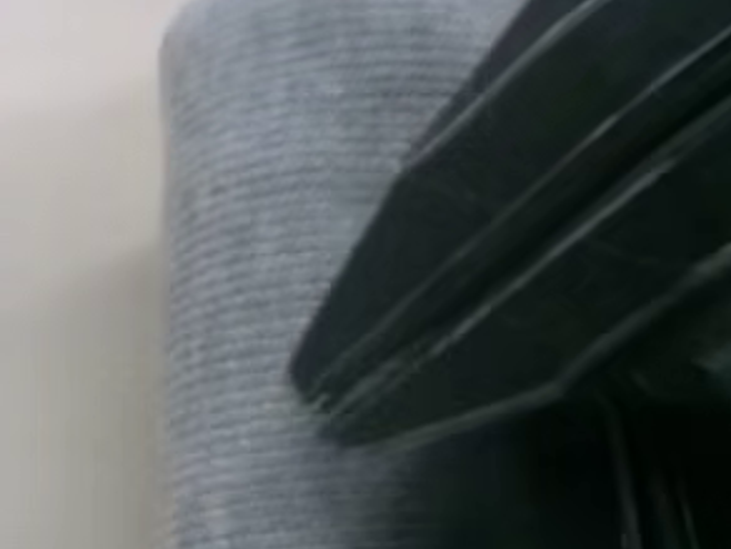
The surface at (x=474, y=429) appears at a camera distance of 0.08 meters.
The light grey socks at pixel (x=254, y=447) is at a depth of 0.08 meters.
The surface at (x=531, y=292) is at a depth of 0.07 meters.
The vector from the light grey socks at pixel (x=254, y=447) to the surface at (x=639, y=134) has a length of 0.04 meters.
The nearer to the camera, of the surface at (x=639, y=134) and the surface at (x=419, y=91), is the surface at (x=639, y=134).
